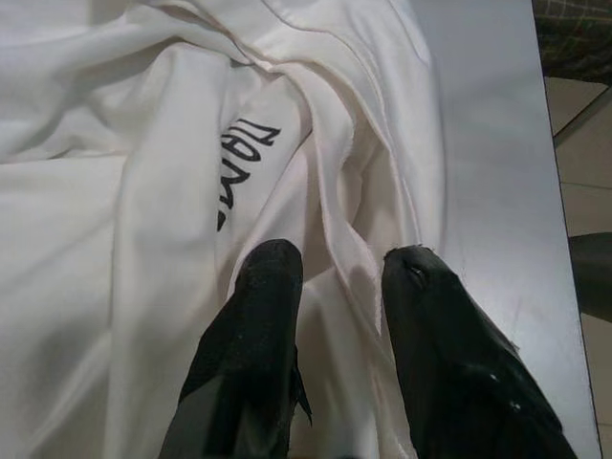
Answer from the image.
Which has the lower depth value, the surface at (x=224, y=321) or the surface at (x=147, y=357)? surface at (x=224, y=321)
Which has the lower depth value, the surface at (x=380, y=350) or the surface at (x=455, y=121)? surface at (x=380, y=350)
Which has the lower depth value, the surface at (x=513, y=251) or the surface at (x=163, y=347)? surface at (x=163, y=347)
Estimate the true distance between the surface at (x=224, y=321) and the surface at (x=140, y=40). I need it in cm. A rough figure will do. 12
